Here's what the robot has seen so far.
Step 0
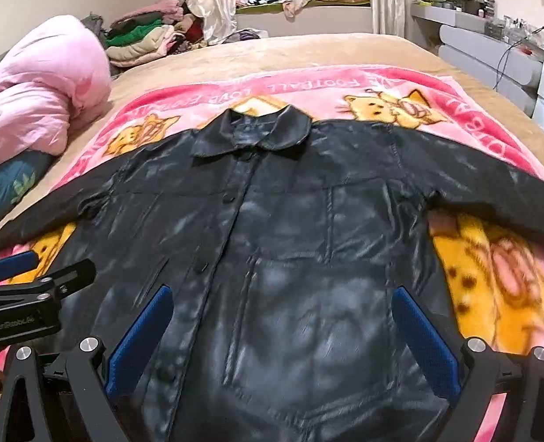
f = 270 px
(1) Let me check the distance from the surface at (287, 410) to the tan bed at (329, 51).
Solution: approximately 1195 millimetres
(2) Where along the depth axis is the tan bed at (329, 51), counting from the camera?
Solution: approximately 963 millimetres
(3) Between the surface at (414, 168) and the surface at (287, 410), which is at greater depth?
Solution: the surface at (414, 168)
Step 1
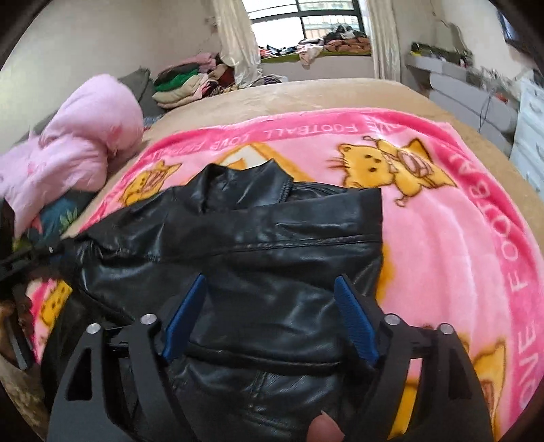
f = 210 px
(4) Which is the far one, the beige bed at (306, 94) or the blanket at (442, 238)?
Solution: the beige bed
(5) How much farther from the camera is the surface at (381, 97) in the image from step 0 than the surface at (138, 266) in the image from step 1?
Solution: 271 millimetres
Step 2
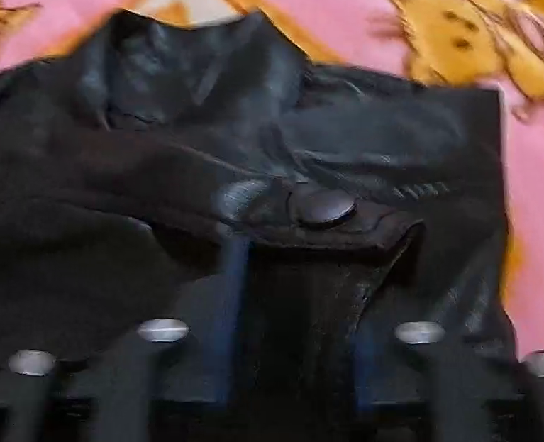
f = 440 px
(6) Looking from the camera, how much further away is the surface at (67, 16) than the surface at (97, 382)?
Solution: approximately 321 millimetres
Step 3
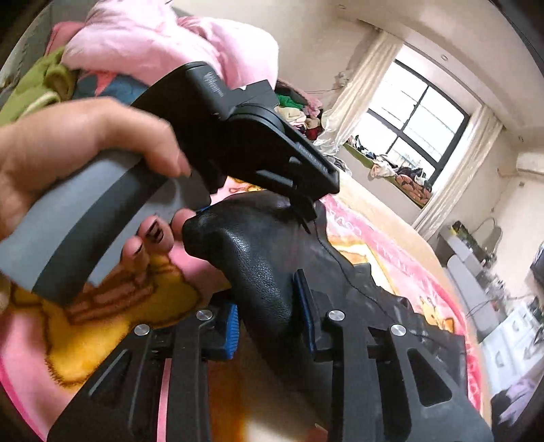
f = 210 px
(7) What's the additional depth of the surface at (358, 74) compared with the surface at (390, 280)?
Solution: approximately 1575 millimetres
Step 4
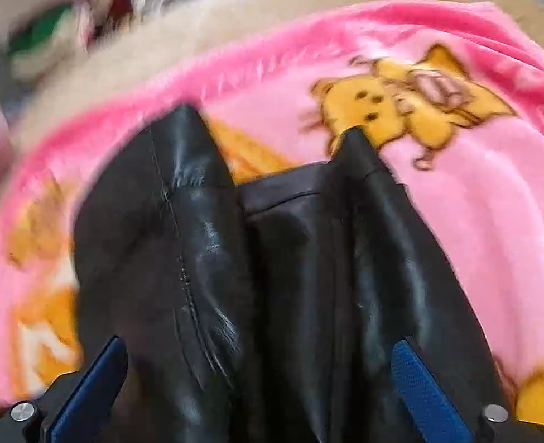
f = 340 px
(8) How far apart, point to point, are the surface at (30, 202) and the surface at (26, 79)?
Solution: approximately 1620 millimetres
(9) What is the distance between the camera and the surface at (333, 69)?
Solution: approximately 435 millimetres
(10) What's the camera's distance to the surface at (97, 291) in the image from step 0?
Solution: approximately 246 millimetres
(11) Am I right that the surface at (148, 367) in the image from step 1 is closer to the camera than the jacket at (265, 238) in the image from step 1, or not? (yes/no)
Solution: yes
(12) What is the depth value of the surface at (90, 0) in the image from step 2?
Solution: approximately 407 millimetres
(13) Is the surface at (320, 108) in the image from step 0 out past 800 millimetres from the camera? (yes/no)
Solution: no
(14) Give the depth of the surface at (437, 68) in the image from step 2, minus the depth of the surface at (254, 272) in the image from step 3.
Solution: 195 millimetres
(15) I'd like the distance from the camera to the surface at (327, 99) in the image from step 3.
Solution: approximately 2355 millimetres
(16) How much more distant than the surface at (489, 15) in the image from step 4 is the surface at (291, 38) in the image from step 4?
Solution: approximately 166 millimetres
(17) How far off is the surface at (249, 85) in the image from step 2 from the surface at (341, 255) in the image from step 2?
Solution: approximately 172 millimetres
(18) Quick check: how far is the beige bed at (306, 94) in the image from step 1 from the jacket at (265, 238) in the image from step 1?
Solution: approximately 945 millimetres
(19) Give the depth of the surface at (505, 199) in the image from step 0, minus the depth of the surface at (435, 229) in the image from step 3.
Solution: -1906 millimetres
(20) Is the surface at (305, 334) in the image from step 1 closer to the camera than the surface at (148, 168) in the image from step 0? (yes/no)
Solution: yes
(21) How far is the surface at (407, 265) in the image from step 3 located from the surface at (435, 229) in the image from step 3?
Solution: approximately 2371 millimetres
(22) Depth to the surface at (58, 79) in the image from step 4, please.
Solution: approximately 1568 millimetres
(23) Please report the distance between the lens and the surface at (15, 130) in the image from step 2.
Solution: approximately 242 millimetres
